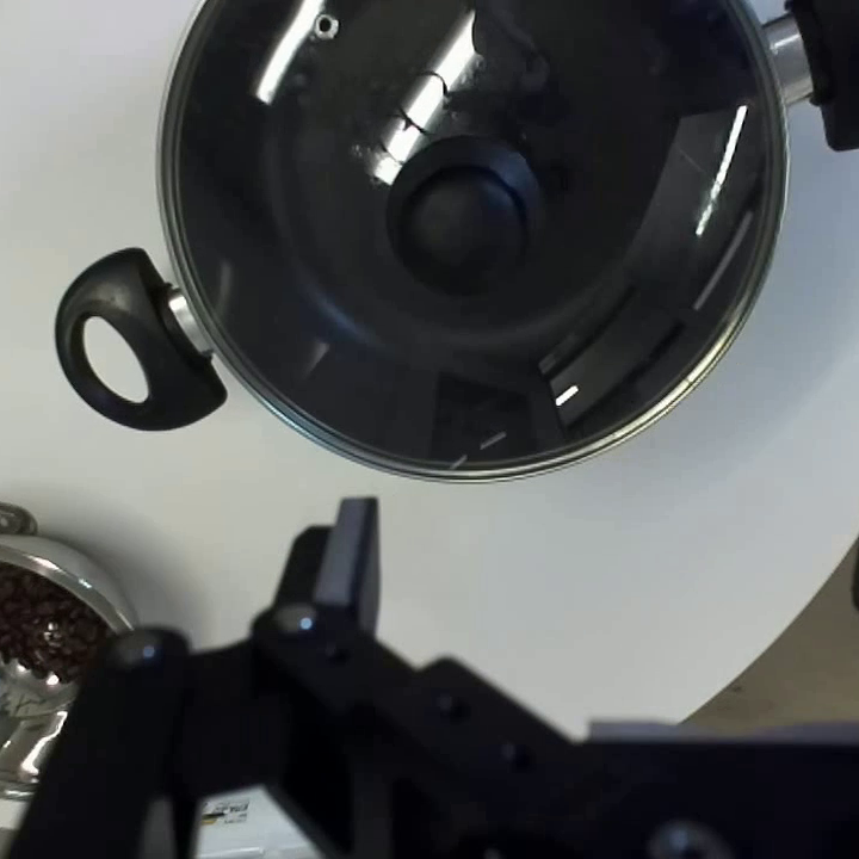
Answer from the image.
1. Is the pot handle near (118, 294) broader than 7.7 cm?
a. No
b. Yes
a.
2. Which is it in the photo: is the lid to the left or to the right of the pot handle?
a. left
b. right
b.
